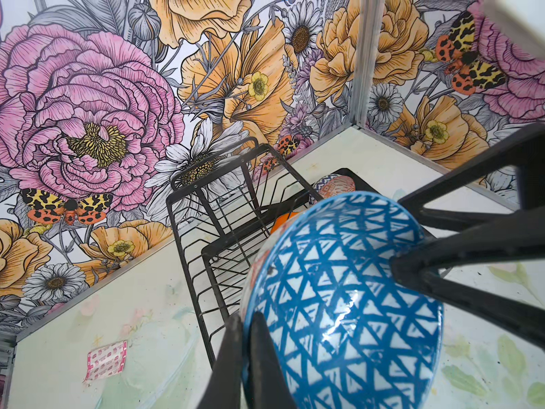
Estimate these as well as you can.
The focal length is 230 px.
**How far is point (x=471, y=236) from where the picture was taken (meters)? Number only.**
0.11

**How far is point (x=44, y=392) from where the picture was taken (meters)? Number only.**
0.44

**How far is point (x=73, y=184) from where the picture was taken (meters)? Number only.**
0.44

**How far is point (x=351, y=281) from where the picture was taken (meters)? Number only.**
0.15

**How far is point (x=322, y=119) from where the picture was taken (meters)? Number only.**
0.76

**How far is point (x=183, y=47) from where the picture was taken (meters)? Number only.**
0.42

